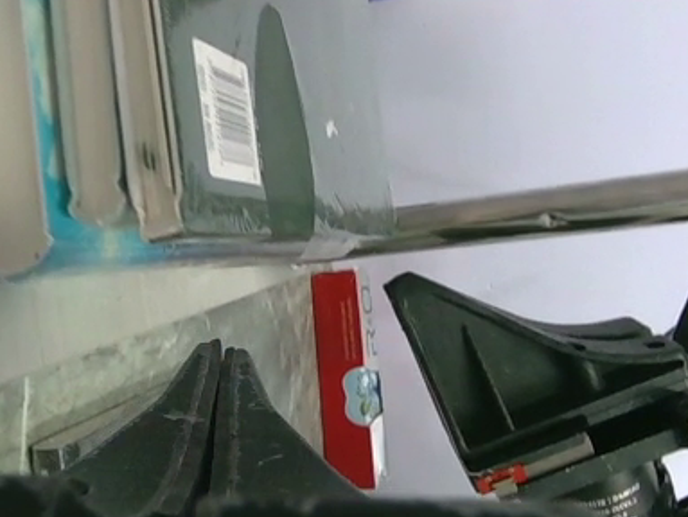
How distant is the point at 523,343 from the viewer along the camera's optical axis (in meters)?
0.311

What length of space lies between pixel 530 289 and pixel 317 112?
460 millimetres

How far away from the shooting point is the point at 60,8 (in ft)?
0.561

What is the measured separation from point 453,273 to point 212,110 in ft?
1.736

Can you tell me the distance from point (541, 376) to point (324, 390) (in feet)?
1.017

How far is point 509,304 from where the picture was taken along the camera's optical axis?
26.70 inches

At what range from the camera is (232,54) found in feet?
0.632

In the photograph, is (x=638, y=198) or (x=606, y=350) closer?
(x=606, y=350)

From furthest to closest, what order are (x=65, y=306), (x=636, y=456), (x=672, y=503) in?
(x=672, y=503) > (x=636, y=456) > (x=65, y=306)

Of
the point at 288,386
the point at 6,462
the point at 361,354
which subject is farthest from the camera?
the point at 361,354

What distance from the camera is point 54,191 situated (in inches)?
6.73

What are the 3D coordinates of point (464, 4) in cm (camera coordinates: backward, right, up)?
(-64.3, 10.4, 22.4)

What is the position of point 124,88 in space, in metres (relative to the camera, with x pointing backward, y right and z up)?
(-0.162, -0.052, 0.040)

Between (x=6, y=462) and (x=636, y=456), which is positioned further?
(x=636, y=456)

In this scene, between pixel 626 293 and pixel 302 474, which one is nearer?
pixel 302 474

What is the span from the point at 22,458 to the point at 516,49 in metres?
0.533

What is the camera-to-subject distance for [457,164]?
668 mm

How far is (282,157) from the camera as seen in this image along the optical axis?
22.0 cm

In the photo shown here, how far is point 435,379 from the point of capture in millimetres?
310

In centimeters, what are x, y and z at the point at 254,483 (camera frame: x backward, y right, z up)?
(-7.6, -1.0, -2.5)

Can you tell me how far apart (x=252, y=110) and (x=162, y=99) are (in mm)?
44

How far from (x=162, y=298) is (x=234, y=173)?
9.2 centimetres

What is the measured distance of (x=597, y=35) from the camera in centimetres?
62.2
